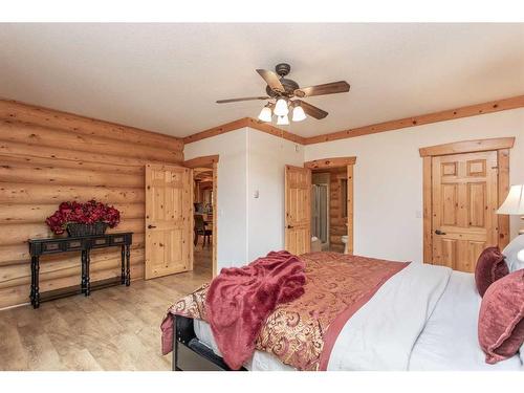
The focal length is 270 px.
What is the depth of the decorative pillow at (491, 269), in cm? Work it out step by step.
Opposite edges: (475, 283), (505, 256)
True size ≈ 27.1 cm
Apparent size = √((505 − 475)² + (283 − 256)²) = 40 px
Distance from the camera = focal length × true size / apparent size = 270 × 27.1 / 40 = 182.9 cm
